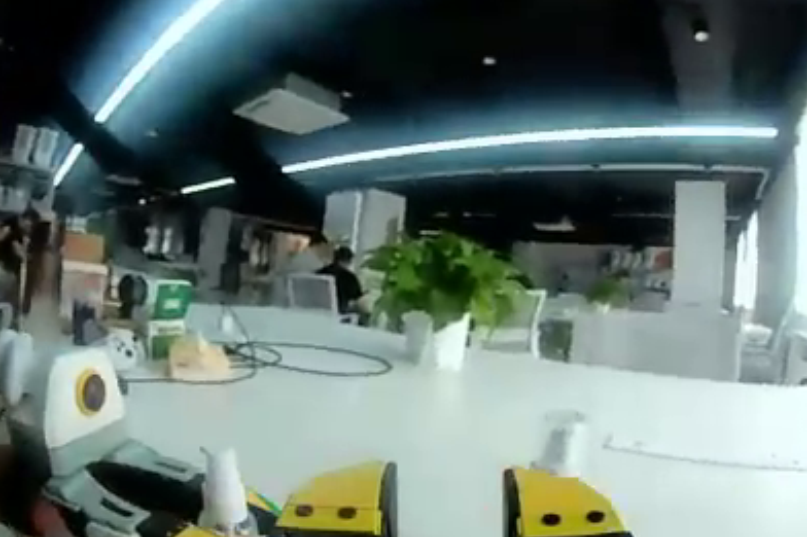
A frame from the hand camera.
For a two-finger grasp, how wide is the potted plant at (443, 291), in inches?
10.8 in
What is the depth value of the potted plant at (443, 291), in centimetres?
93.9 cm
